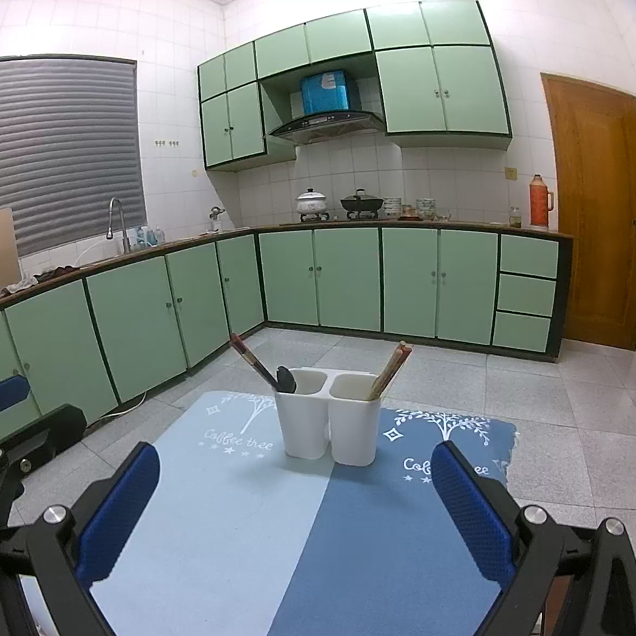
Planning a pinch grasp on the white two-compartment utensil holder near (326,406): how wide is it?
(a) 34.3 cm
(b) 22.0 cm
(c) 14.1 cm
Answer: c
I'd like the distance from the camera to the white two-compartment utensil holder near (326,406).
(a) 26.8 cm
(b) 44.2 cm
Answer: b
